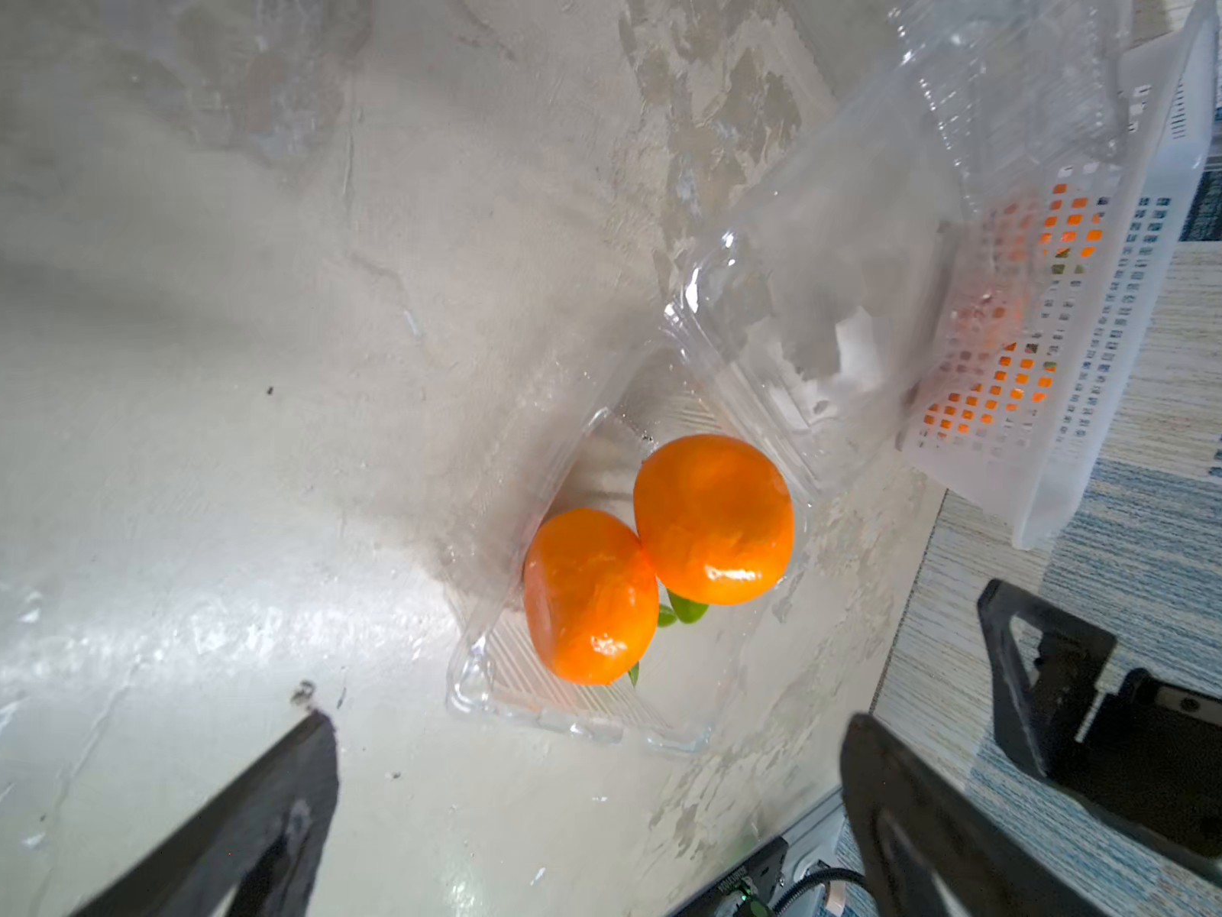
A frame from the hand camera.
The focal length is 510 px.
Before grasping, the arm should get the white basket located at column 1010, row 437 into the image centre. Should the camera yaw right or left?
right
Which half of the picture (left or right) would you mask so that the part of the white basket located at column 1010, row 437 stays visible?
left
